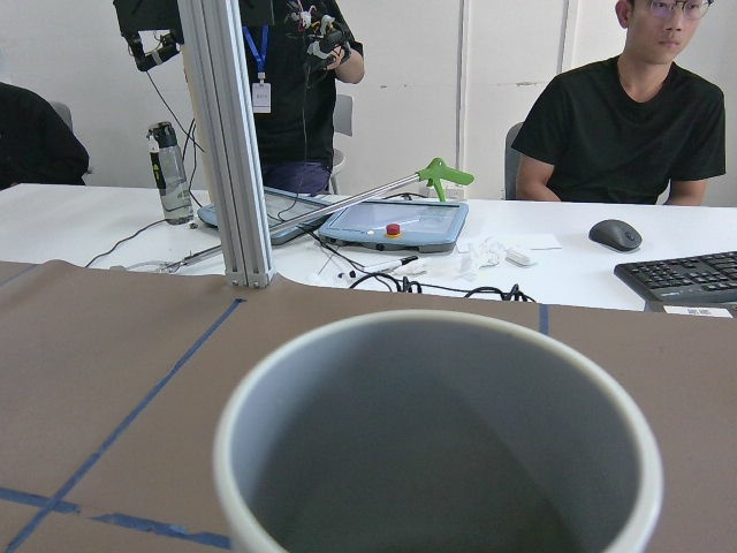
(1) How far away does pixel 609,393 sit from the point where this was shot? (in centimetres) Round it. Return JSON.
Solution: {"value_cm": 11}
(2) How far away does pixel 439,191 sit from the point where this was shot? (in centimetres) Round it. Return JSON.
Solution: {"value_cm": 130}
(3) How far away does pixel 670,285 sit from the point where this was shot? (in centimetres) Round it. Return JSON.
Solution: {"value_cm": 88}
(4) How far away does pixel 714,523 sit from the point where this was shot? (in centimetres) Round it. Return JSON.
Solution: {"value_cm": 39}
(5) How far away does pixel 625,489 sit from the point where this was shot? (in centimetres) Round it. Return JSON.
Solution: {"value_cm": 10}
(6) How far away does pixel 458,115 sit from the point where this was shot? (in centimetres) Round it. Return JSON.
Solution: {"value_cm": 247}
